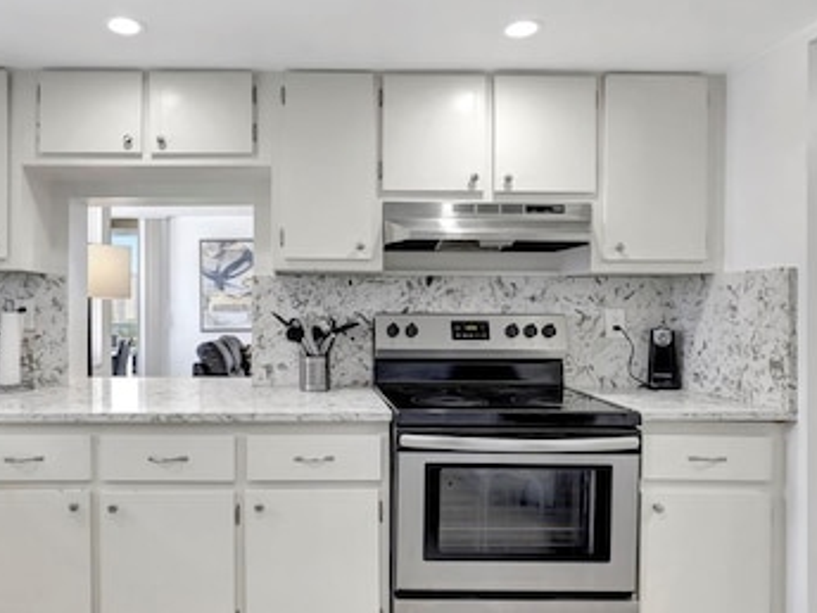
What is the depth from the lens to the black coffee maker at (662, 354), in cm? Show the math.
Opposite edges: (663, 326), (663, 390)
Actual span across the view: about 26.3 cm
Apparent span = 390 - 326 = 64 px
Focal length: about 690 px
Depth = focal length * actual span / apparent span = 690 * 26.3 / 64 = 283.5 cm
